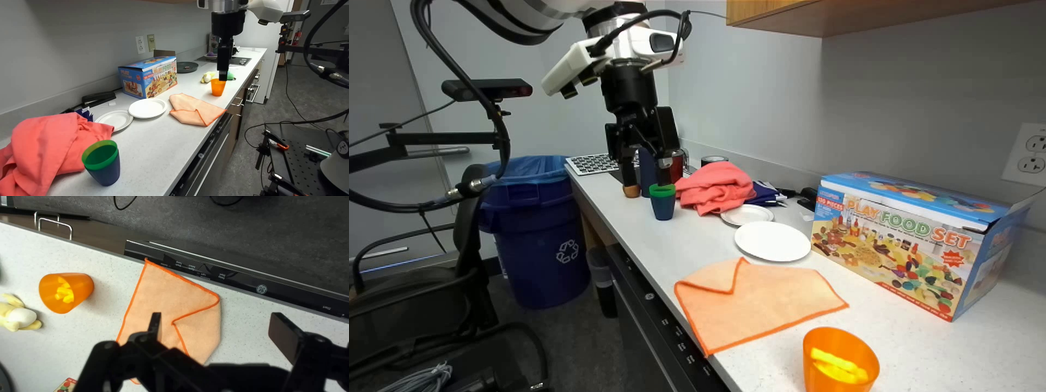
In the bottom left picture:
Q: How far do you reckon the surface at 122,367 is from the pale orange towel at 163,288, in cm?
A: Straight-line distance, the surface at 122,367 to the pale orange towel at 163,288: 29.3 centimetres.
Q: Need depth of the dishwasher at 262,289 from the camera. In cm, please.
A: The dishwasher at 262,289 has a depth from the camera of 41.0 centimetres.
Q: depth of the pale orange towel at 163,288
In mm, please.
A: The range from the camera to the pale orange towel at 163,288 is 400 millimetres.
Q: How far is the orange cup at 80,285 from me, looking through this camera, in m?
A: The camera sees the orange cup at 80,285 at a depth of 0.392 metres.
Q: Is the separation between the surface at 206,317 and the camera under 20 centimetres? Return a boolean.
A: false
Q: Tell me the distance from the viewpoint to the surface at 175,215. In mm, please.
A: The estimated depth of the surface at 175,215 from the camera is 1119 millimetres.
